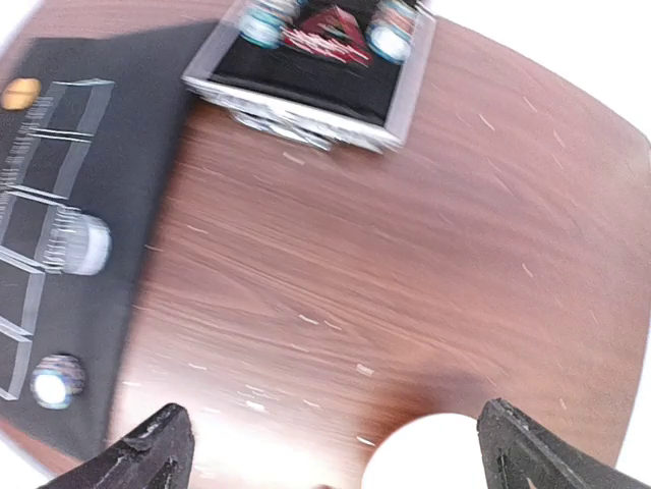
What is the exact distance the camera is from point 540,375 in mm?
299

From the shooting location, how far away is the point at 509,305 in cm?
31.2

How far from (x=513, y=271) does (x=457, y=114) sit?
18.2cm

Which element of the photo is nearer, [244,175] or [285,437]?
[285,437]

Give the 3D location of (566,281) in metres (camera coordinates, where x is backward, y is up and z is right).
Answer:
(-0.323, -0.045, 0.264)

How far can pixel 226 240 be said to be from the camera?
304 millimetres

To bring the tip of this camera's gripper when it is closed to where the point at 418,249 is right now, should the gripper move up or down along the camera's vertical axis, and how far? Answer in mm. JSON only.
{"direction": "up", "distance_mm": 48}

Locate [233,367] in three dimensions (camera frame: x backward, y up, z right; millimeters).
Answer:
(-281, -110, -85)

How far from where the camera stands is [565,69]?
0.38m

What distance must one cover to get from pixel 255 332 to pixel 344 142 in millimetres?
199

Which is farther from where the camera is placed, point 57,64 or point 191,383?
point 57,64

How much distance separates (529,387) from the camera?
0.970ft

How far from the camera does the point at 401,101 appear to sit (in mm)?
314

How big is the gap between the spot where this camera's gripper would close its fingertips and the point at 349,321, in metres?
0.21

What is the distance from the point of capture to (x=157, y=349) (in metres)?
0.28

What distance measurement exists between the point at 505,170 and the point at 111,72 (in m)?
0.47

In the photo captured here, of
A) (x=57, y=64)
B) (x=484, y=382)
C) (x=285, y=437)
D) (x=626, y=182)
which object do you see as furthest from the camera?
(x=626, y=182)

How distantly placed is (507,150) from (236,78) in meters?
0.30

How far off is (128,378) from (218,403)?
0.299 feet

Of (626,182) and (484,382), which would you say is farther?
(626,182)

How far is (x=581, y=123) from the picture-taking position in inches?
14.69

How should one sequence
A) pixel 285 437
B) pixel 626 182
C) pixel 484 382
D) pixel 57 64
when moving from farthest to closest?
pixel 626 182
pixel 57 64
pixel 484 382
pixel 285 437

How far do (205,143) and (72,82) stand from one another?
0.23 meters

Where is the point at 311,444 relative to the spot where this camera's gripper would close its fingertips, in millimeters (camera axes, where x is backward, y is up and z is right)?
(-180, -126, -18)

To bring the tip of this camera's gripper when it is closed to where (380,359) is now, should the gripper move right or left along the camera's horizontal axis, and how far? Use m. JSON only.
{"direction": "right", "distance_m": 0.044}

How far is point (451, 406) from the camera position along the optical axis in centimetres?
28.7

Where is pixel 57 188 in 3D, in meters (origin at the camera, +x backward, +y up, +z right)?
(-0.295, 0.058, -0.300)
